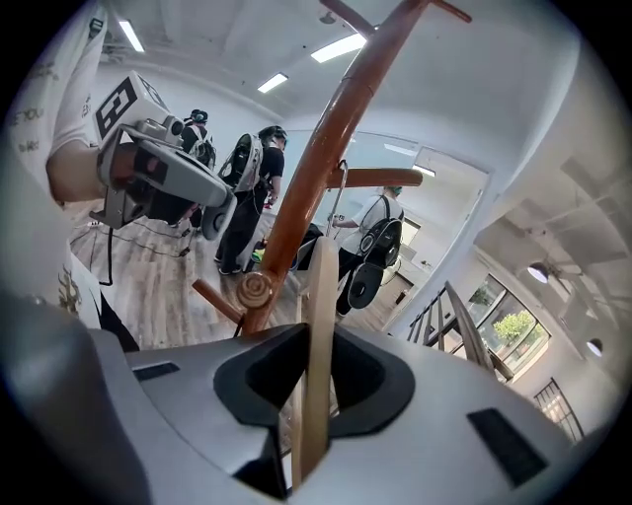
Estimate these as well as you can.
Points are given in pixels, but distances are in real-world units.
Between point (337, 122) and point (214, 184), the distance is 125 mm.
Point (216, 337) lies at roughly 933 mm from the camera.
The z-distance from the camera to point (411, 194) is 4019 mm.
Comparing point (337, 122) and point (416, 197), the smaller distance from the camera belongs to point (337, 122).
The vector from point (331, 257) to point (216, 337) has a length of 1330 mm.
